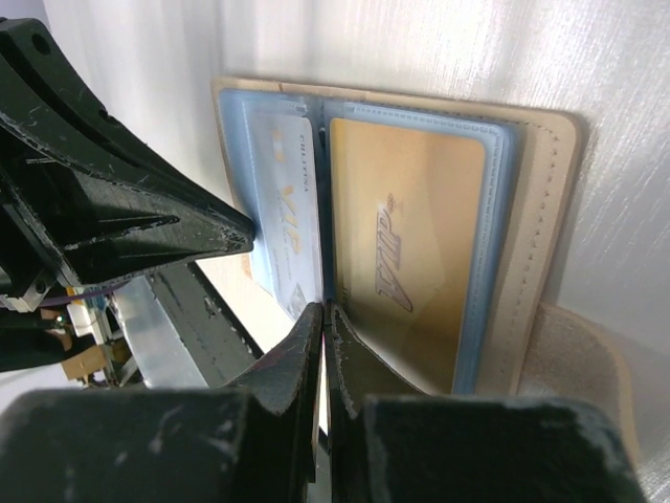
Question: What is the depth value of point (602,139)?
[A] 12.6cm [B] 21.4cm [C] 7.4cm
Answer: C

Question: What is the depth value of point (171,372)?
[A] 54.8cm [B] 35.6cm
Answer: A

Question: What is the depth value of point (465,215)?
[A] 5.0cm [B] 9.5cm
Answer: B

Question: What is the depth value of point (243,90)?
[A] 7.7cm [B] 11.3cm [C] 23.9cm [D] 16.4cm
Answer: D

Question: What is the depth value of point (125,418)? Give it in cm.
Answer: 3.2cm

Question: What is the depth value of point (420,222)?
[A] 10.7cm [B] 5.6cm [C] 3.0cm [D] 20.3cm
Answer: A

